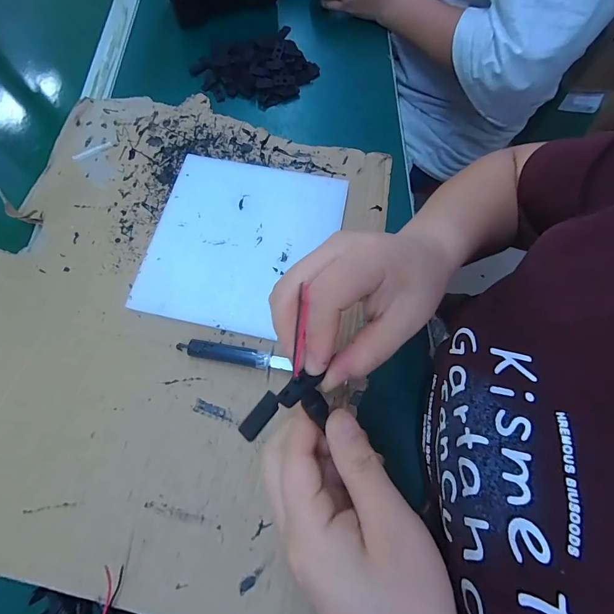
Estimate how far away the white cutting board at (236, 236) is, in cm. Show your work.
Endpoints: (170, 193), (339, 229)
Physical size ~ 19.3 cm
Size in pixels = sqrt((339 - 170)**2 + (229 - 193)**2) = 173 px
Focal length ~ 350 px
Distance from the camera = focal length * physical size / size in pixels = 350 * 19.3 / 173 = 39.0 cm
